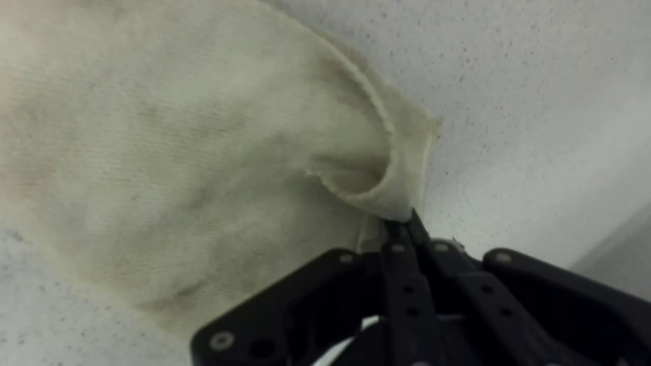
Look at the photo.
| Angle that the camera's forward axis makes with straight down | 44 deg |
